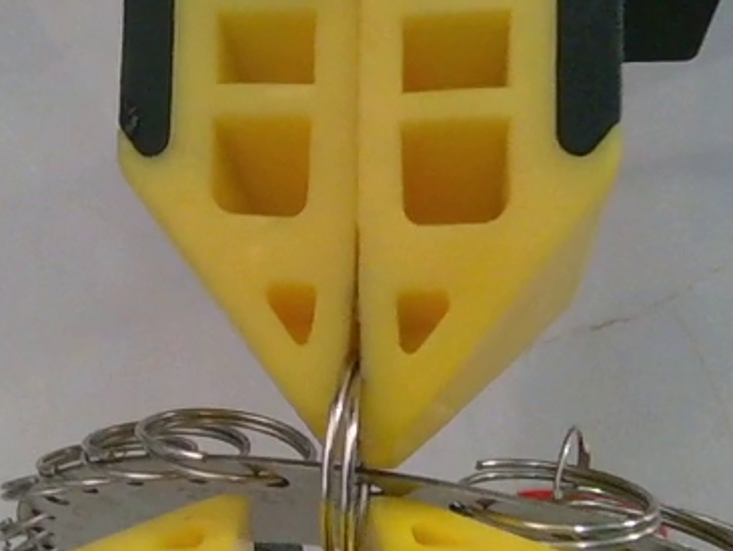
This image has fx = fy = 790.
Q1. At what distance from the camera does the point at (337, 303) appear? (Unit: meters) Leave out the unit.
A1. 0.078

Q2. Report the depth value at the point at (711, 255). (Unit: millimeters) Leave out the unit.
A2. 297

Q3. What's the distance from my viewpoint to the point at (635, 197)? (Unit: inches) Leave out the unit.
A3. 12.5

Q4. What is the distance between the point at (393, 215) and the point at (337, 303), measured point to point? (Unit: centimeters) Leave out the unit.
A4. 1.0

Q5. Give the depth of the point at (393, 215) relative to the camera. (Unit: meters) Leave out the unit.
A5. 0.078

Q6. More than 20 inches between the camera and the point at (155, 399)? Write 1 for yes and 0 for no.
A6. 0

